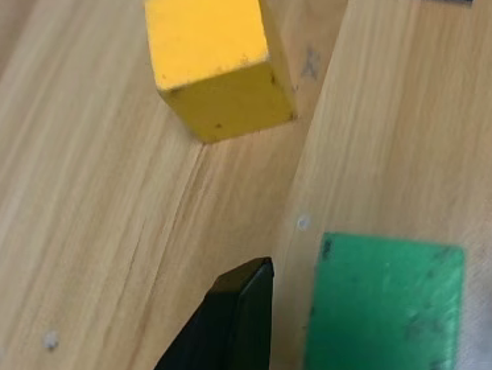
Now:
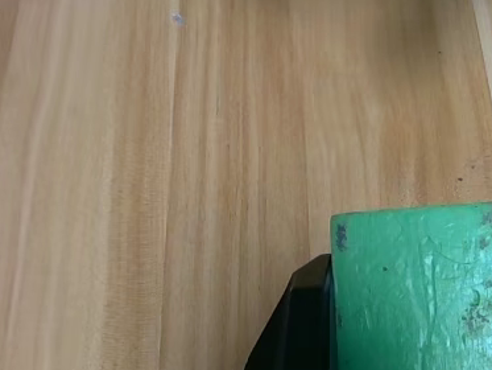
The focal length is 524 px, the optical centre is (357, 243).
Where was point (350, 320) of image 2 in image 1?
moved
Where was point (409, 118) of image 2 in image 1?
out of view
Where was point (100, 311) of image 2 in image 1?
out of view
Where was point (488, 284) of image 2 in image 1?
moved
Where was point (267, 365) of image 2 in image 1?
on the gripper
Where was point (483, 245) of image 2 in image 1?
moved
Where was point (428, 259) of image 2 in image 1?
moved
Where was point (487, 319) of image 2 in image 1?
moved
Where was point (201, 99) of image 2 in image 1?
out of view
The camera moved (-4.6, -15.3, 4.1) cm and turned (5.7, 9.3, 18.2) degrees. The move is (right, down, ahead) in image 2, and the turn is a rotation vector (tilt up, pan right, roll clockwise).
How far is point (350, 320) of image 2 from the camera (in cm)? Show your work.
In image 1: it moved, so can't triangulate
Estimated depth ≈ 10.6 cm
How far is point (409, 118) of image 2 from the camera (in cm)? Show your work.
In image 1: out of view, so can't triangulate
Estimated depth ≈ 21.9 cm
